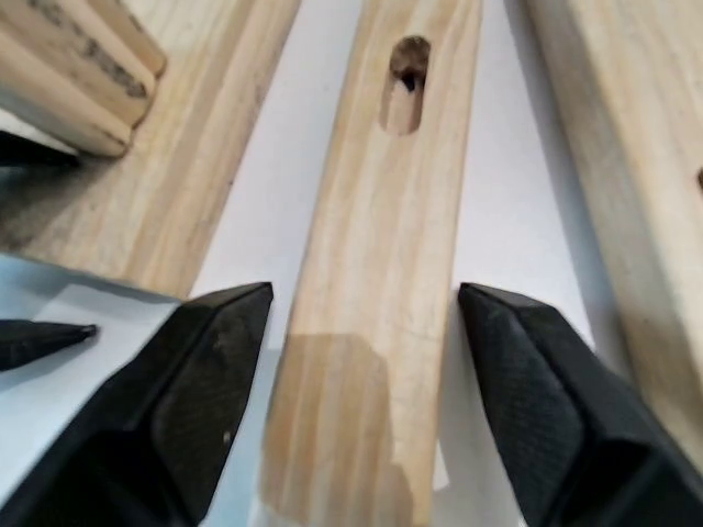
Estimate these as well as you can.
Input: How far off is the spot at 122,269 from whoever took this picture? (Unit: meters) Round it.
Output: Approximately 0.10 meters.
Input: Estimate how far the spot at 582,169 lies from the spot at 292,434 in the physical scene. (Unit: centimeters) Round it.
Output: Approximately 11 centimeters.
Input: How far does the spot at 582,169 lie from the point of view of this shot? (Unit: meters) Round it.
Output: Approximately 0.10 meters.
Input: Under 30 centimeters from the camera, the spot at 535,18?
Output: Yep.
